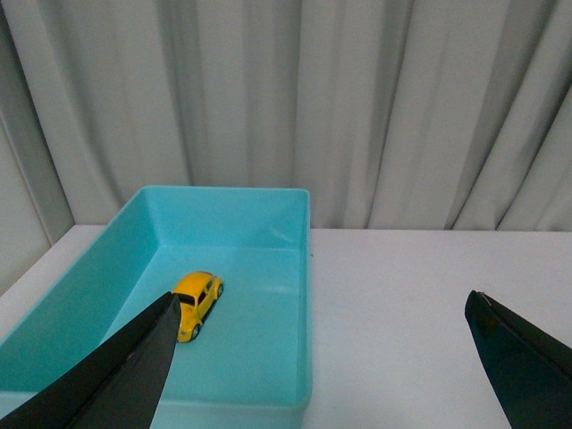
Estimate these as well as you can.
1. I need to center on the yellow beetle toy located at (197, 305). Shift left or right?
Pretty sure it's left.
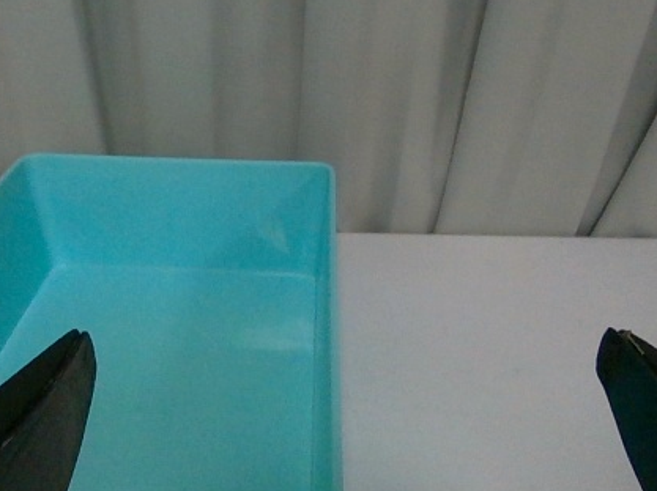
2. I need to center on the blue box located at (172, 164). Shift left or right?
Pretty sure it's left.
